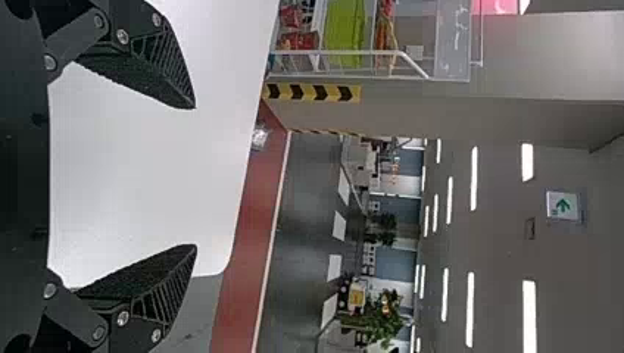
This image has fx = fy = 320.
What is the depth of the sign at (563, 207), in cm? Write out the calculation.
Real size ≈ 21.8 cm
Endpoints: (563, 193), (563, 218)
Size in pixels = 218 - 193 = 25 px
Depth = focal length * real size / size in pixels = 320 * 21.8 / 25 = 279.0 cm
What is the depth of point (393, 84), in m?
2.333
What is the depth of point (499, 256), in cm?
464.3
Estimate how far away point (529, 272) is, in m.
3.690
